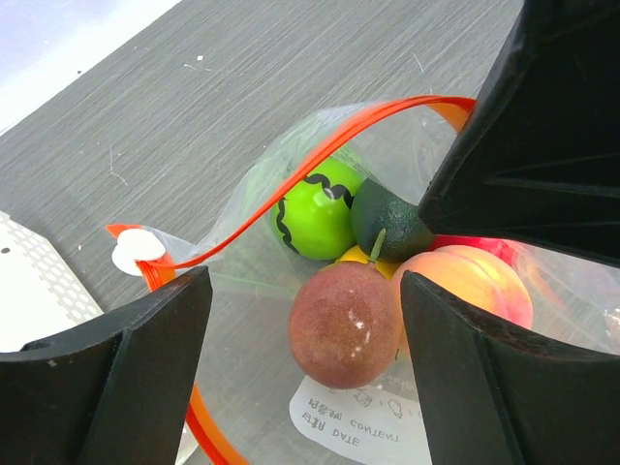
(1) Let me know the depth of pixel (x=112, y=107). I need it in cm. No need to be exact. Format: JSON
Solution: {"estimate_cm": 45}
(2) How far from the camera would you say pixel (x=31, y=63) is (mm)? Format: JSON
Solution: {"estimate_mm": 462}
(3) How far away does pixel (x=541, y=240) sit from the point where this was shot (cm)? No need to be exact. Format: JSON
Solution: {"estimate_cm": 10}
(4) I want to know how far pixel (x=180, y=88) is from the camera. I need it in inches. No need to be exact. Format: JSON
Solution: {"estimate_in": 18}
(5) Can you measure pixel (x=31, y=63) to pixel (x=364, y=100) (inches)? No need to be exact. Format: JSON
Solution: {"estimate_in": 16}
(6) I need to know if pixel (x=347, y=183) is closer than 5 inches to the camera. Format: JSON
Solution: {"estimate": false}
